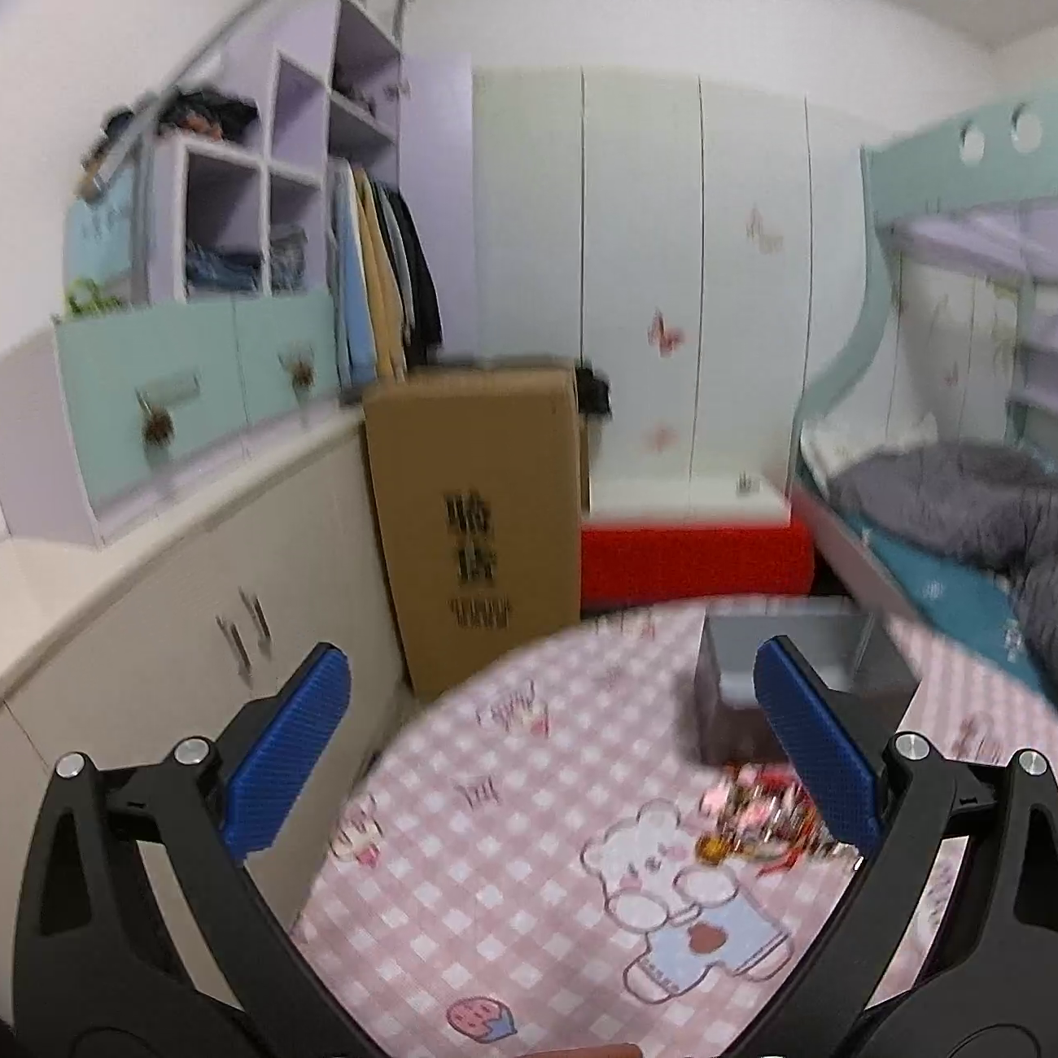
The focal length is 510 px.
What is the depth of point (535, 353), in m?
1.606
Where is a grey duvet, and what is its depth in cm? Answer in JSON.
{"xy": [981, 504], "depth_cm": 97.1}
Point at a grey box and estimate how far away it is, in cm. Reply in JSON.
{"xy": [850, 648], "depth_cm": 33.6}
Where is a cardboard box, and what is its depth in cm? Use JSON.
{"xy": [474, 461], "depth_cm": 100.6}
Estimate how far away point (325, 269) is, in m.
0.992
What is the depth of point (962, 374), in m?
1.459
